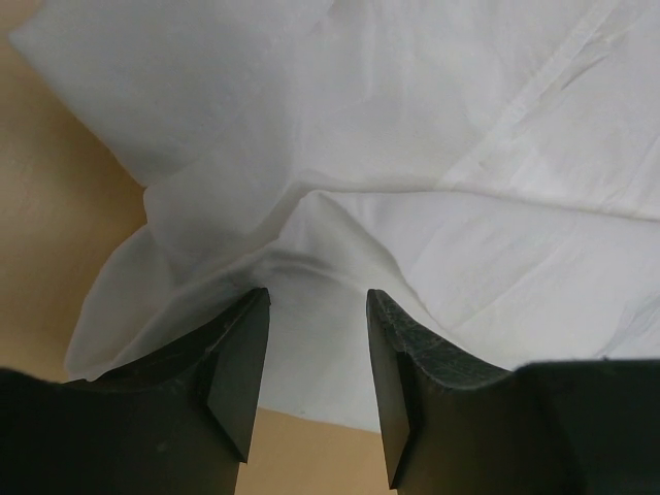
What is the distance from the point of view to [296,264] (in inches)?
5.60

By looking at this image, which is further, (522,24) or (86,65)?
(522,24)

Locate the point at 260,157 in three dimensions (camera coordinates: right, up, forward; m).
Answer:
(-0.022, 0.028, 0.120)

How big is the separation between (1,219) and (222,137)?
0.06m

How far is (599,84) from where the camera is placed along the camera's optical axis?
179 mm

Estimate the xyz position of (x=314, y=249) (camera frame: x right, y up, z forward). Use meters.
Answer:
(-0.007, 0.002, 0.142)

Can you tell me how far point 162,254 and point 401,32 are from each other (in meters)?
0.10

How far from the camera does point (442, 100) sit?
0.14 m

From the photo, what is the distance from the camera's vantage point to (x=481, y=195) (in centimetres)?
17.0

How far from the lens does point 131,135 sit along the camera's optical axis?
0.344 feet

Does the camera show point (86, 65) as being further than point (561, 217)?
No

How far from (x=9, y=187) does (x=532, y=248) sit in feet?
0.69

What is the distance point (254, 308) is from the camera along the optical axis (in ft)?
0.42

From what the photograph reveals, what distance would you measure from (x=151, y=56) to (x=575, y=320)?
0.26 metres

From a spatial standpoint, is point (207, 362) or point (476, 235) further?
point (476, 235)

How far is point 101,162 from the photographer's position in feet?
0.36

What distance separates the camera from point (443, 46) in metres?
0.14

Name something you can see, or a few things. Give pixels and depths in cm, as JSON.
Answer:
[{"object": "white shirt", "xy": [413, 155], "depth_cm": 14.8}]
